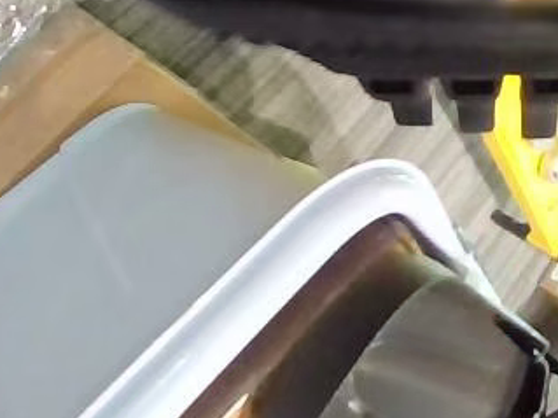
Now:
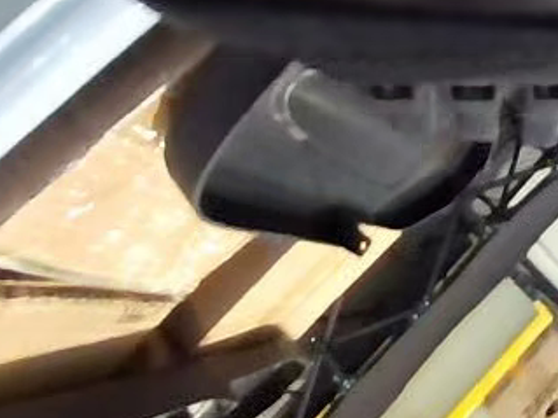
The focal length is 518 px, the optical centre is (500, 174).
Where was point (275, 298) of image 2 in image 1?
out of view
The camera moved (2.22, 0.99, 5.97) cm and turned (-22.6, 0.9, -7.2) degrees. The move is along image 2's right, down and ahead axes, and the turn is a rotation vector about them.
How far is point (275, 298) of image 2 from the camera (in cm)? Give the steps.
Same point in image 1: out of view, so can't triangulate
Depth by eye ≈ 41.4 cm
